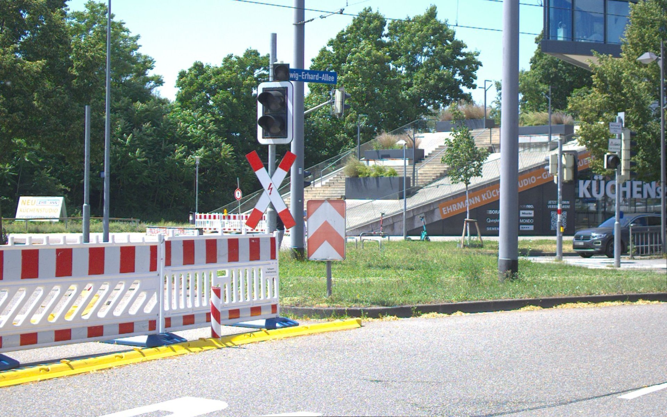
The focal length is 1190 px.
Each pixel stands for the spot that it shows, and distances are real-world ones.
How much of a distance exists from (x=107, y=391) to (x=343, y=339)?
4172 millimetres

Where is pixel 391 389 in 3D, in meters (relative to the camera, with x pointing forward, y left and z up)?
(9.62, -0.49, -1.49)

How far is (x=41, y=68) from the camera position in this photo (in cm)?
4275

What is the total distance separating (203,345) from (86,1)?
37.1 meters

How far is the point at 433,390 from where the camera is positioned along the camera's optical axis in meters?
9.68

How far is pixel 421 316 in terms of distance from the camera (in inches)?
583

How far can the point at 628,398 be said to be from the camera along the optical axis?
375 inches

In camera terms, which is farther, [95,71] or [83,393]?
[95,71]

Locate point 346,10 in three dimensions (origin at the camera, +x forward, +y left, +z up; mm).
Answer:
(28439, -356, 4599)

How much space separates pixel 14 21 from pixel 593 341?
114 ft

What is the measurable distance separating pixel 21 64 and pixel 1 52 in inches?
40.4

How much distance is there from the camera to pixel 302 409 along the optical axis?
8709 millimetres

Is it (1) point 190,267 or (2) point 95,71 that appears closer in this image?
(1) point 190,267

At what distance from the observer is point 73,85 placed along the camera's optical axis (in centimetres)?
4322

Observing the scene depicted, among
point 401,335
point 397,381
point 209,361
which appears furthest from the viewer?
point 401,335

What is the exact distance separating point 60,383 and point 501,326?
6630 mm

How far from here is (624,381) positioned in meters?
10.6

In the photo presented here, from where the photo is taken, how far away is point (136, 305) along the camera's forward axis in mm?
17713

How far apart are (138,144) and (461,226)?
23.6 metres

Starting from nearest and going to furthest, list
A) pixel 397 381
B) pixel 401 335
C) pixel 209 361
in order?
pixel 397 381
pixel 209 361
pixel 401 335

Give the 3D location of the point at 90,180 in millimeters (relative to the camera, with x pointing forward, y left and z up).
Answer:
(77205, 15645, 1533)

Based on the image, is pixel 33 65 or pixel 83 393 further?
pixel 33 65

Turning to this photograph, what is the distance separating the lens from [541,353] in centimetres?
1214
